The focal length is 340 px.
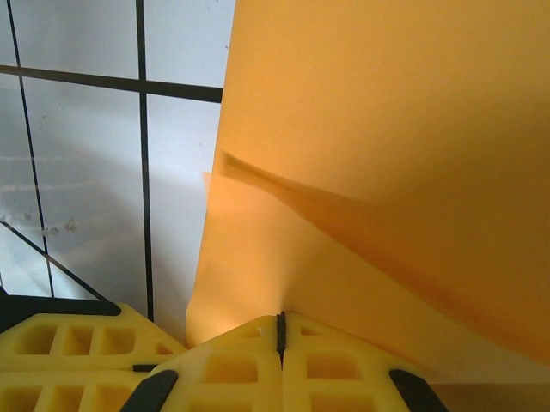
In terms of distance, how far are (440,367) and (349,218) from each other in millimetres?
37

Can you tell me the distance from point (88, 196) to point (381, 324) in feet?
0.44

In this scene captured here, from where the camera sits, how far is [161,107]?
4.20 inches

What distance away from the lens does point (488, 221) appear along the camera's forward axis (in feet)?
0.20

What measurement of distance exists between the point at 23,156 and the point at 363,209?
19.3 cm

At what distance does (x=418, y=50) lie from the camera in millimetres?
61

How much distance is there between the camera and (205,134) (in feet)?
0.32

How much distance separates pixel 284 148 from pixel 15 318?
10.3 centimetres

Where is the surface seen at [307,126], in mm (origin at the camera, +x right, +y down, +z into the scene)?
(7, -19, 78)

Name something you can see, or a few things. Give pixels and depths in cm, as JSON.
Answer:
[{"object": "paper", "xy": [378, 137], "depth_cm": 6.9}]

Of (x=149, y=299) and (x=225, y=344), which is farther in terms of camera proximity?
(x=149, y=299)

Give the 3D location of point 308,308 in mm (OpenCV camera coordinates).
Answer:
(9, 26, 89)

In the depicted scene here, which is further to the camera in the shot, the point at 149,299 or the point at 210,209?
the point at 149,299

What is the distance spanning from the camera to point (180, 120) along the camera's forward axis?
4.04 inches

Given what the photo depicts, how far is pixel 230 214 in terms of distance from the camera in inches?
3.89

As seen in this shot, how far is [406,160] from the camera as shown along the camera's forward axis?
0.218ft

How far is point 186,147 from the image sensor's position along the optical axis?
10.4cm

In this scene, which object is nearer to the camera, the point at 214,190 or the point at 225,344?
the point at 225,344
